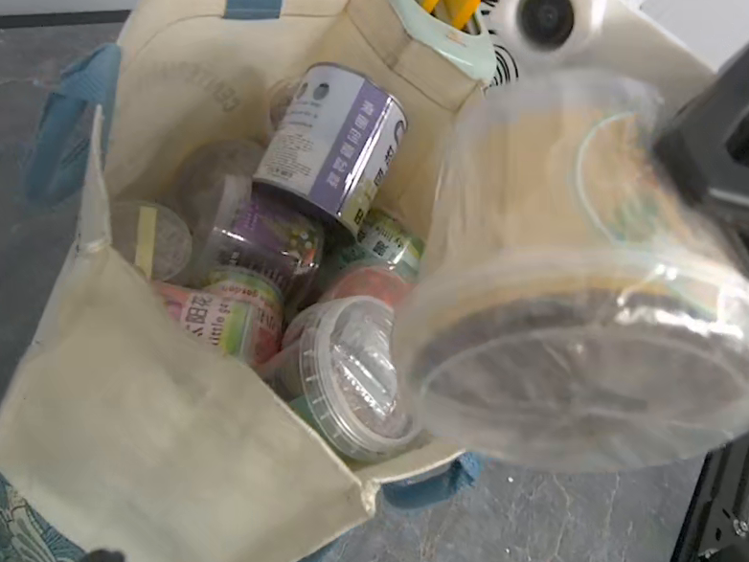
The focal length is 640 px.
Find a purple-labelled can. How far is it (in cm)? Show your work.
Position in the image: (334, 145)
Endpoints: (303, 203), (369, 80)
Size in the image = sqrt((369 - 303)**2 + (203 - 80)**2) = 140 px
Actual size ~ 8.3 cm
Depth = focal length * actual size / size in the image = 640 * 8.3 / 140 = 37.9 cm
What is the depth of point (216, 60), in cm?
40.3
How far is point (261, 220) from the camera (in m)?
0.38
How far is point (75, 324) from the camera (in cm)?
22.8
